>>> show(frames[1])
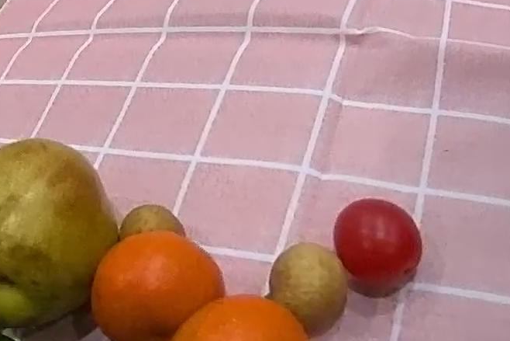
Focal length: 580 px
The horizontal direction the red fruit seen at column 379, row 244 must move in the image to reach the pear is left.
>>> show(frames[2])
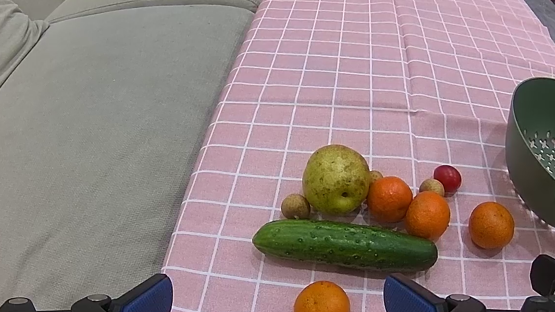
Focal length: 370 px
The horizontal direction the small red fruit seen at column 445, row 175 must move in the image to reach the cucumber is left.
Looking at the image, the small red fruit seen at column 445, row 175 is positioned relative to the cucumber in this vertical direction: up.
